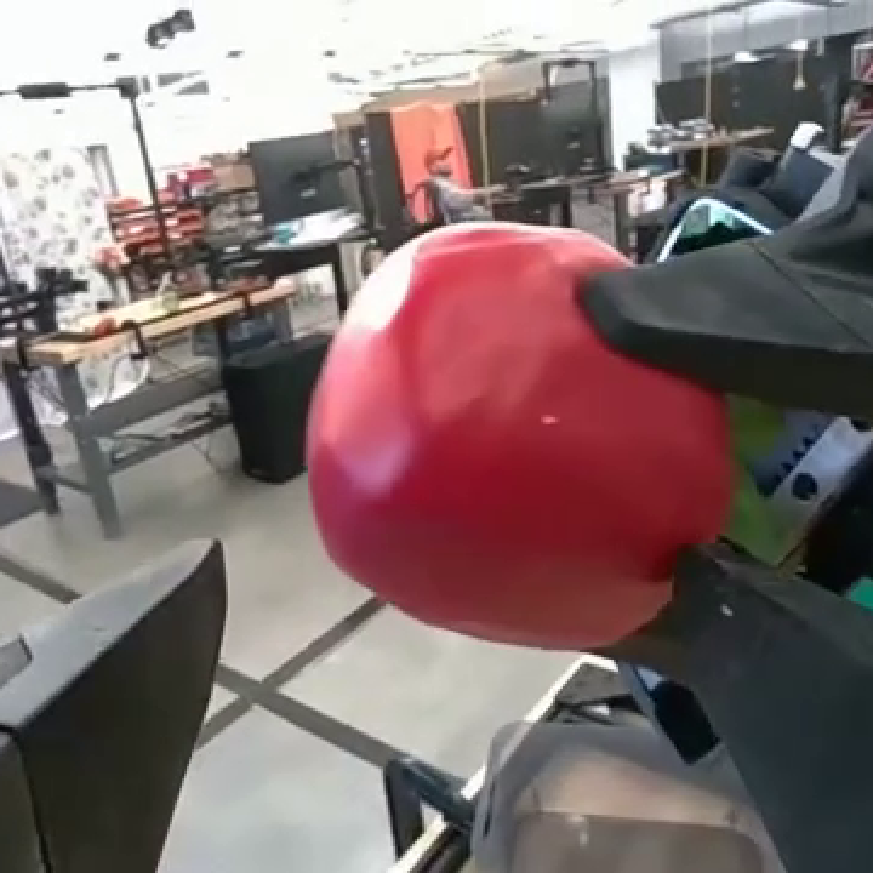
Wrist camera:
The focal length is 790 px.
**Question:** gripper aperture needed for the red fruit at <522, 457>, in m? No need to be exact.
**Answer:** Around 0.06 m.

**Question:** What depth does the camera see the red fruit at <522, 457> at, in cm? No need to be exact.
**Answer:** Around 10 cm.

